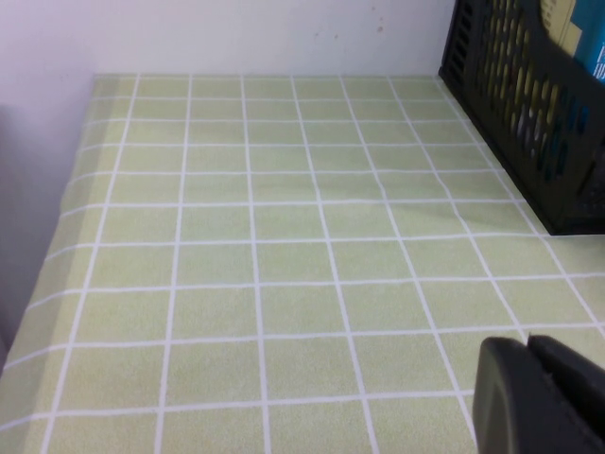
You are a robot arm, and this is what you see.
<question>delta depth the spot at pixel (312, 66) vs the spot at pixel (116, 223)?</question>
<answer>roughly 20.8 cm</answer>
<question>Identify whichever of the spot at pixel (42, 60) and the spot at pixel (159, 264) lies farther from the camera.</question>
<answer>the spot at pixel (42, 60)</answer>
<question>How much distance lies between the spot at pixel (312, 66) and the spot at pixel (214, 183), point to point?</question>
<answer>roughly 22.4 cm</answer>
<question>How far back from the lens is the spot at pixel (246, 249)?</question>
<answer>roughly 37.2 cm</answer>
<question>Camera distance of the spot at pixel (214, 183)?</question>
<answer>roughly 42.8 cm</answer>
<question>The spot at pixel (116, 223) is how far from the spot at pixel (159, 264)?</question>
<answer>roughly 5.1 cm</answer>
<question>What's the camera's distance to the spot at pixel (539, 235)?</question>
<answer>roughly 40.3 cm</answer>
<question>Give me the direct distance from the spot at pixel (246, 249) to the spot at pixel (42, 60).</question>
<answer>roughly 32.3 cm</answer>
